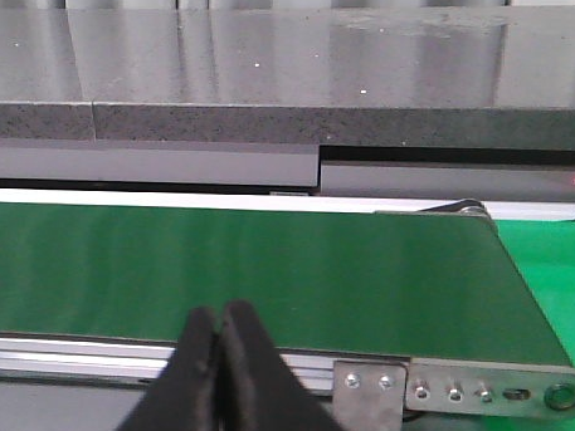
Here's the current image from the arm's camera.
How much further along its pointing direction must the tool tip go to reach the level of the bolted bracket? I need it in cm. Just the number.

14.5

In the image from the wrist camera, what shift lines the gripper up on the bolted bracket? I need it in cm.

right 7.1, then down 12.6

